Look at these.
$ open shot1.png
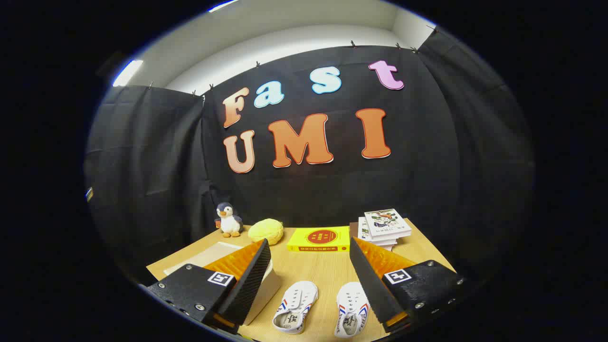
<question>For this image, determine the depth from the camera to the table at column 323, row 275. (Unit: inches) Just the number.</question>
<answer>15.5</answer>
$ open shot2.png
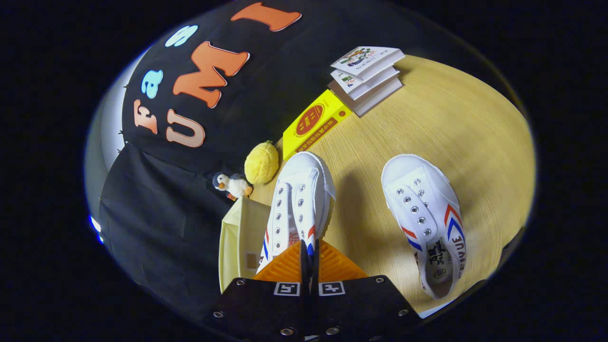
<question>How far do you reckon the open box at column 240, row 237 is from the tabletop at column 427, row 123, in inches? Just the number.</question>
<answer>15.0</answer>
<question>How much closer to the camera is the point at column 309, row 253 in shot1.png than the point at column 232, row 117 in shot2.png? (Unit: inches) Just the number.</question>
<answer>5.1</answer>
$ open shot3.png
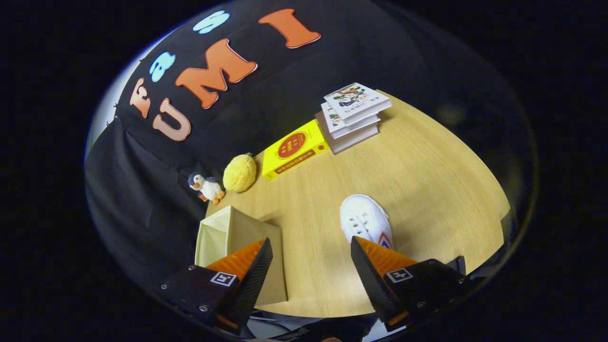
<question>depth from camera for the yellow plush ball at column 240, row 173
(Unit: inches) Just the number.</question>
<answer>22.1</answer>
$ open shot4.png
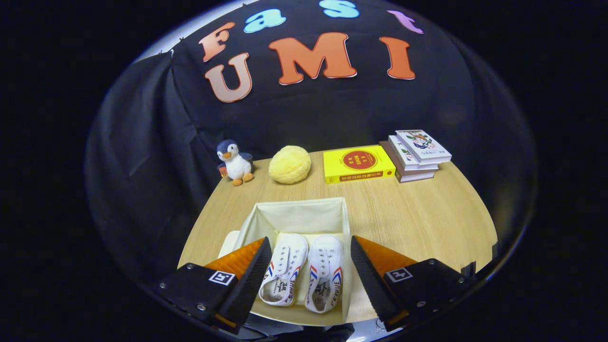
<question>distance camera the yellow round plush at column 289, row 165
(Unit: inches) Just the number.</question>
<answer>21.1</answer>
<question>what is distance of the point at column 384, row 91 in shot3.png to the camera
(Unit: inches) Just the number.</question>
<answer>23.4</answer>
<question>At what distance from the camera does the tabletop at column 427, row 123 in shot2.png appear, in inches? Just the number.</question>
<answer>7.9</answer>
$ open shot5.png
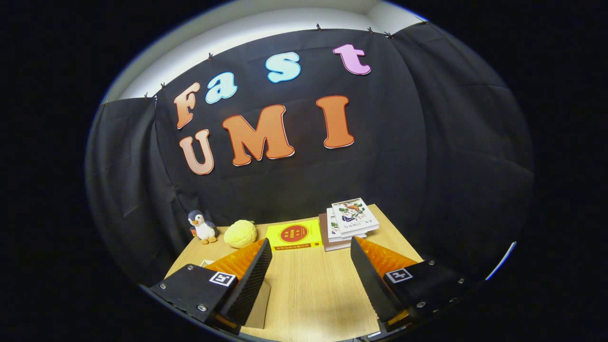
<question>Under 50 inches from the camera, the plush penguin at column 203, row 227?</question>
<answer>Yes.</answer>
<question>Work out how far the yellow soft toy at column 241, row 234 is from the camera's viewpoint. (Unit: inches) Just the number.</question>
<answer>23.7</answer>
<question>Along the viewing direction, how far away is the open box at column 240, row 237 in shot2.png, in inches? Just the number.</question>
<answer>8.1</answer>
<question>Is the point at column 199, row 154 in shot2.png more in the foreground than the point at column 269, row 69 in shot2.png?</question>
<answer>No.</answer>
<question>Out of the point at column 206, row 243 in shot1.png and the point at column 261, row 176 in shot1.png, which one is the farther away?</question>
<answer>point at column 261, row 176 in shot1.png</answer>
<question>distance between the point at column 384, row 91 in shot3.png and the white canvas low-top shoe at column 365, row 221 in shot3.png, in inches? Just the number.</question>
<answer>28.6</answer>
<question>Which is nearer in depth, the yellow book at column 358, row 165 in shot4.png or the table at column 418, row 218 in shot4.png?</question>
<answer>table</answer>
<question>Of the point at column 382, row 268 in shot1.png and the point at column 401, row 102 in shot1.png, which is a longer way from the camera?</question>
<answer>point at column 401, row 102 in shot1.png</answer>
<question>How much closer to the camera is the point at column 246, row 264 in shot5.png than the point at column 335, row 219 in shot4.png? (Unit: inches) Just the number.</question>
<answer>8.8</answer>
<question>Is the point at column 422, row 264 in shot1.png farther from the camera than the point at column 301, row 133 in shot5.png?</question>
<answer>No.</answer>
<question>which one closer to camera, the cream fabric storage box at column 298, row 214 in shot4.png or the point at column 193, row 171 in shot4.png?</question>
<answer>cream fabric storage box at column 298, row 214 in shot4.png</answer>
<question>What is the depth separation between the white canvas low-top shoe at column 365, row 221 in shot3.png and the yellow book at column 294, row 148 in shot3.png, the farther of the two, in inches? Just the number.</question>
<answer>11.1</answer>
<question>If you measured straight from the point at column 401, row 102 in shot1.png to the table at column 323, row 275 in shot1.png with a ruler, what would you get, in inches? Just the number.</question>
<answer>39.7</answer>
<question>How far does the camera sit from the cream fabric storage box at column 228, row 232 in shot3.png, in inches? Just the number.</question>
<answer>10.0</answer>
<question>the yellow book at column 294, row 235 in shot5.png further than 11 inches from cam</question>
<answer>Yes.</answer>
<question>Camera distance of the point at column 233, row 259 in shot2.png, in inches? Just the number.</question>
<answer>12.5</answer>
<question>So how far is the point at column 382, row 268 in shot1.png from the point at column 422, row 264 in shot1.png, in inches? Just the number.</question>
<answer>1.2</answer>
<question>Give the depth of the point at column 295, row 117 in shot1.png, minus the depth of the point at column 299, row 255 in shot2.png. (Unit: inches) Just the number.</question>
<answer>28.8</answer>
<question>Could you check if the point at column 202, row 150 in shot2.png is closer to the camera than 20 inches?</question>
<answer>No.</answer>
